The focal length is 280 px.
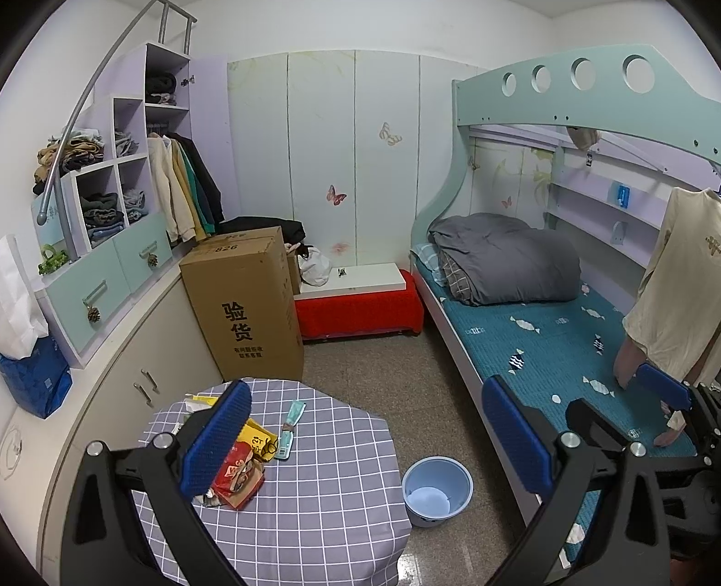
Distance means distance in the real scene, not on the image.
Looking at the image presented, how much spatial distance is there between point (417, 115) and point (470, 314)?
4.080 feet

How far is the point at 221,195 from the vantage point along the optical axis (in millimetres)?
1519

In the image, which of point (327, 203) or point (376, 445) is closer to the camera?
point (376, 445)

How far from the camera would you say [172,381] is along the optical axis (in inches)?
36.96

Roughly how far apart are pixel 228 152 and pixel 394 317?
57.81 inches

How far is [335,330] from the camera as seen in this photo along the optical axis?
1743 millimetres

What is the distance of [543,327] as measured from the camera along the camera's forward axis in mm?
1188

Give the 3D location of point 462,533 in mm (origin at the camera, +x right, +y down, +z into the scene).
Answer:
(398, 940, 745)

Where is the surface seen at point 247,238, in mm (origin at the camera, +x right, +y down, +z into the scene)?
(-535, -261, 1241)

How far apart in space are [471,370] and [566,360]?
45.7 centimetres

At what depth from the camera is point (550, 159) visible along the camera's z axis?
1.627 meters

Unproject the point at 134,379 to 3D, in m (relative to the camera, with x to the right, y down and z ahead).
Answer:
(-0.777, 0.289, 0.697)

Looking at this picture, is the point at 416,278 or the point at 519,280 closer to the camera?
the point at 519,280

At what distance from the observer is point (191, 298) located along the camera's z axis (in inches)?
44.96

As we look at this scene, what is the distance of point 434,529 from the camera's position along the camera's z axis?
78.5 centimetres

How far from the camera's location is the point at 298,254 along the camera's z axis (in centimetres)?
166.4

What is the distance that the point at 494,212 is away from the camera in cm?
183.0

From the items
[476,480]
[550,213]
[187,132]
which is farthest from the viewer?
[550,213]

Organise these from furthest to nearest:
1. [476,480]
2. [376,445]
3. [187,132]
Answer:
[187,132] → [476,480] → [376,445]

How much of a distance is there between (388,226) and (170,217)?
4.365ft

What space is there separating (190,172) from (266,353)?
1.015 m

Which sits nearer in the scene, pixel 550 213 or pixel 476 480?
pixel 476 480

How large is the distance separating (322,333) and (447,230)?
1.017 meters
